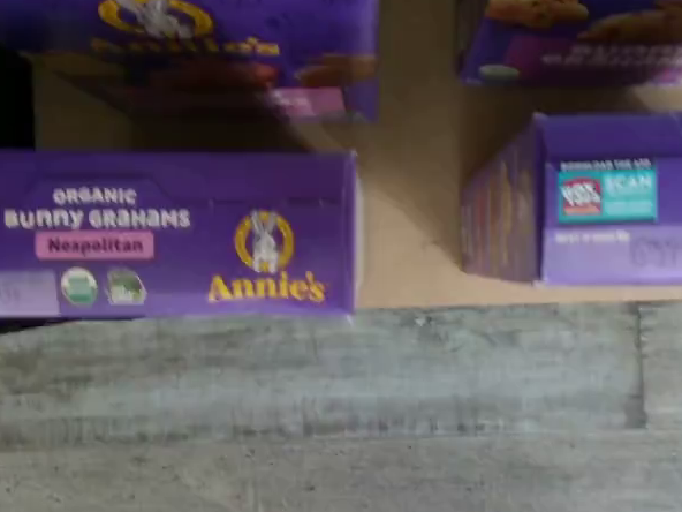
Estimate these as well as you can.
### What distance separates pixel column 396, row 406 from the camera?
45.2 centimeters.

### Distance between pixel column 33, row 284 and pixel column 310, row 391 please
28.8 centimeters.

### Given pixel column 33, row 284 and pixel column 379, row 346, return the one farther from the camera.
Pixel column 379, row 346.

